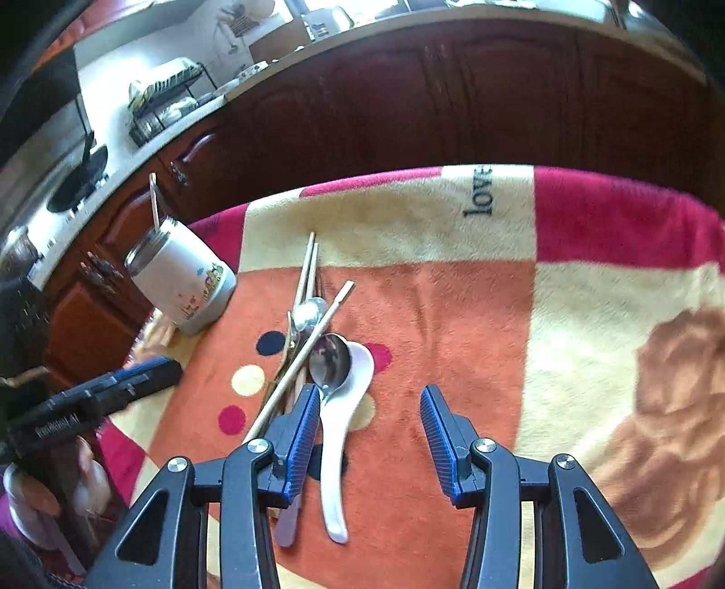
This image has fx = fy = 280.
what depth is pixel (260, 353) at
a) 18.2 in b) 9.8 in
b
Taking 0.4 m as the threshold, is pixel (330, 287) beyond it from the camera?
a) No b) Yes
a
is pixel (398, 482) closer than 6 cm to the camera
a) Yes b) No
b
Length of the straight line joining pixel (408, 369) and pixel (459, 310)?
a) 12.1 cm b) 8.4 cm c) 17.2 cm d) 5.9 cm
d
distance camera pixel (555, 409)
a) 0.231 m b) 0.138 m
b
